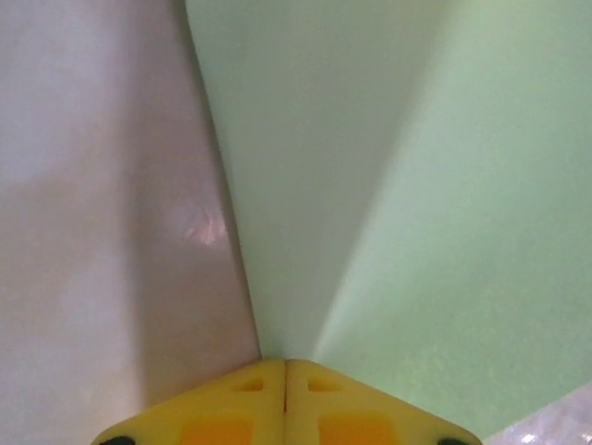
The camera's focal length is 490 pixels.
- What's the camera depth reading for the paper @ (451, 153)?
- 10.4 cm
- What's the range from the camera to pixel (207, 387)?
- 8.0 cm
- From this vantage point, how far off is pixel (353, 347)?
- 10.4 cm
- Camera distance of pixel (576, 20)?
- 12.1 cm
